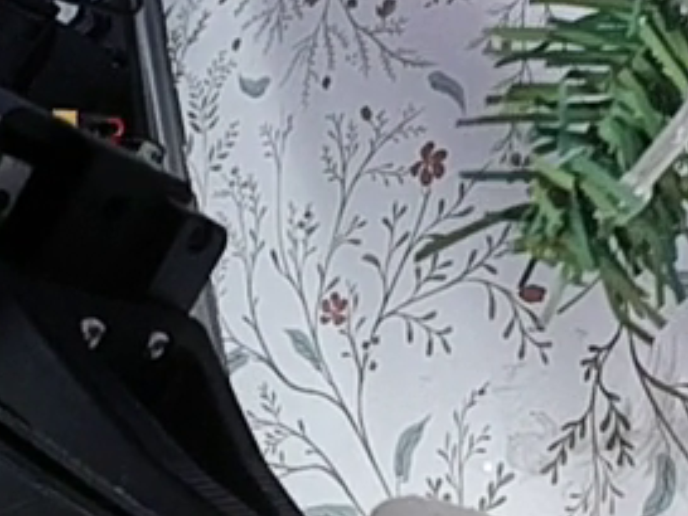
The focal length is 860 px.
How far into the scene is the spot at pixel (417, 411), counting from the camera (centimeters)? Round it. The spot at pixel (417, 411) sits about 34 centimeters away.
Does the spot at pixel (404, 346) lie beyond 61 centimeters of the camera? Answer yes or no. No
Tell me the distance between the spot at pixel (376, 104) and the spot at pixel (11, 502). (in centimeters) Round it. Around 30 centimeters.
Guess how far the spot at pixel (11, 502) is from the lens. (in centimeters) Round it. Estimated at 14 centimeters.
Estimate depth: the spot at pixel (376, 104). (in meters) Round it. Roughly 0.41 meters from the viewpoint.
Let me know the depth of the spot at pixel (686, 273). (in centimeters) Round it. The camera is 29 centimeters from the spot at pixel (686, 273).
